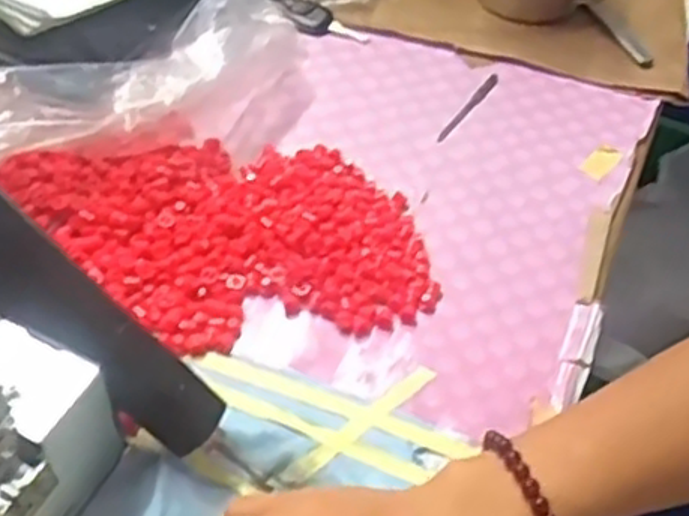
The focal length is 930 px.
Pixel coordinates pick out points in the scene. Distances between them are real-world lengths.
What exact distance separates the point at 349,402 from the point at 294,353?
43 mm

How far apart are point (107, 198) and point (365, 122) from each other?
185mm

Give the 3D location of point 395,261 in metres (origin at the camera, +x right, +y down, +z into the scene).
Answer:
(0.030, 0.002, 0.545)

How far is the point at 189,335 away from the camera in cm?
51.0

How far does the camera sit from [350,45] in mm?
701

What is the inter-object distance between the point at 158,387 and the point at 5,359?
6.7 cm

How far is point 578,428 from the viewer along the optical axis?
410 millimetres

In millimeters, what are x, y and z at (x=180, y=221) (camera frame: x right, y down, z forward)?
(-95, -22, 550)

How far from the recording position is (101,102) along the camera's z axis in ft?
1.813

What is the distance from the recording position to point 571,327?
20.75 inches

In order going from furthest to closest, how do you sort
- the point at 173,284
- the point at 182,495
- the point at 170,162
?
1. the point at 170,162
2. the point at 173,284
3. the point at 182,495

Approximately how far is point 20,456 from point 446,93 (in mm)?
402

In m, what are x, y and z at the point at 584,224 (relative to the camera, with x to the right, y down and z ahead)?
(0.151, -0.021, 0.579)

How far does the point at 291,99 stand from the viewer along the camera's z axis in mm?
656

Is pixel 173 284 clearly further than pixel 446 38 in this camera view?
No

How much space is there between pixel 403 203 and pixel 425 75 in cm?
14.7

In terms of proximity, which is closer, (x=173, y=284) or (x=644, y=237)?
(x=173, y=284)

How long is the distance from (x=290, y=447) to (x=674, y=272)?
2.239 ft

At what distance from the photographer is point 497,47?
0.710 metres

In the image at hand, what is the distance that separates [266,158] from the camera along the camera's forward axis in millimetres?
603

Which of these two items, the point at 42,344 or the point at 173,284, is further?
the point at 173,284

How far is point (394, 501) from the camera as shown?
38.8cm

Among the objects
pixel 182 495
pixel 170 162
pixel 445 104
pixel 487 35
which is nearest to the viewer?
pixel 182 495
